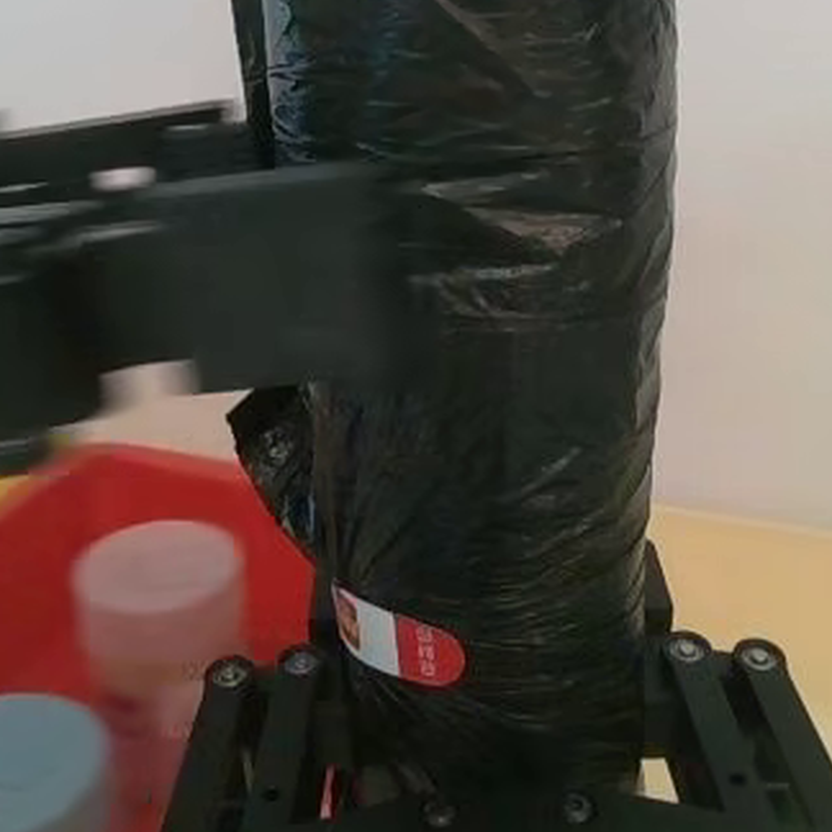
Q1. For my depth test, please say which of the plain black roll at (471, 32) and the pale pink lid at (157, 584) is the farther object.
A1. The pale pink lid

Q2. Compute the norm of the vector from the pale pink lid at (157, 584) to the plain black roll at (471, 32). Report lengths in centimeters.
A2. Approx. 24.2 cm

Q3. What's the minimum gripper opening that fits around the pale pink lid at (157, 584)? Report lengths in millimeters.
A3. Approx. 49 mm

